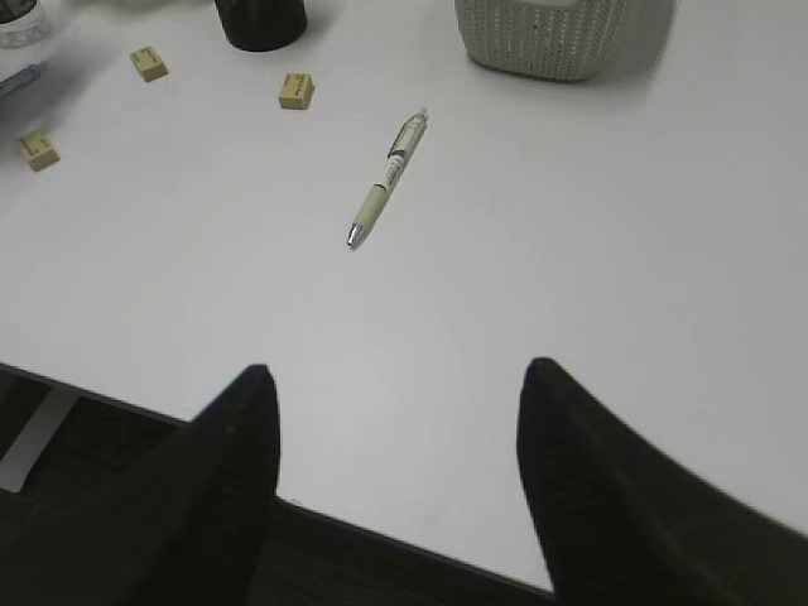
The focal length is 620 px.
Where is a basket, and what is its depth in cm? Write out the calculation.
Pixel: (543, 38)
Edges: (463, 40), (619, 40)
Apparent size = 619 - 463 = 156 px
Physical size: about 11.9 cm
Depth = focal length * physical size / apparent size = 620 * 11.9 / 156 = 47.3 cm
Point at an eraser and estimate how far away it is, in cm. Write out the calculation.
Pixel: (298, 87)
Edges: (282, 91), (313, 91)
Apparent size = 313 - 282 = 31 px
Physical size: about 2.6 cm
Depth = focal length * physical size / apparent size = 620 * 2.6 / 31 = 52.0 cm
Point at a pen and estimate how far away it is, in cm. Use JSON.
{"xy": [413, 129], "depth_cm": 47.9}
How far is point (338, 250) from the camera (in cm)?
41.9
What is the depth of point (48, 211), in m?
0.46
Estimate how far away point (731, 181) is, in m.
0.43
